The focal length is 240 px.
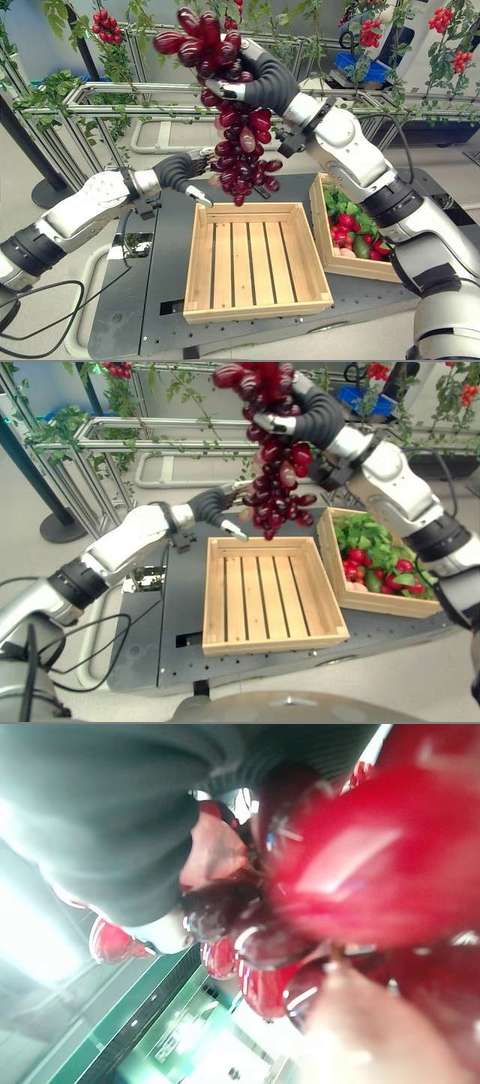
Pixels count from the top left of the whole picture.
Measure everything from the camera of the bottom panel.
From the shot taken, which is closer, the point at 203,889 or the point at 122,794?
the point at 122,794

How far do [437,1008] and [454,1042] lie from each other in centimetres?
1.8

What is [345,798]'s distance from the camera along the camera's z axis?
5.7 centimetres

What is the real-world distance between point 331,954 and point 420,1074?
0.039 metres

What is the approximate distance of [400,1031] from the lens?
0.055 meters

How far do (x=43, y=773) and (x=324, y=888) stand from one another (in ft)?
0.202

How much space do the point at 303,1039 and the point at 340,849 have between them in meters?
0.051

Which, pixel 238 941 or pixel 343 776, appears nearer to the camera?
pixel 238 941

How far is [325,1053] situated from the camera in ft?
0.198

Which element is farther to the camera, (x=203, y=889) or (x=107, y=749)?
(x=203, y=889)

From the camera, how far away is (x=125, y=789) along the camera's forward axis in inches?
1.73

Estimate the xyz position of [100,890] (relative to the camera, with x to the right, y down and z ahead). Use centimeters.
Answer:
(-3.3, -0.6, 6.1)

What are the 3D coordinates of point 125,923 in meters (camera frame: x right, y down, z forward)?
(-0.032, 0.003, 0.073)

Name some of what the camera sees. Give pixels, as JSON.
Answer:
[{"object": "grapes", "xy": [336, 874]}]

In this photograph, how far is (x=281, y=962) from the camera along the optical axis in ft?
0.208

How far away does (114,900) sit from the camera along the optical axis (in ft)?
0.210

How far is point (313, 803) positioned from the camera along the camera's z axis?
6.1cm

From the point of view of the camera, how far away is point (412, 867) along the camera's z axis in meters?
0.054
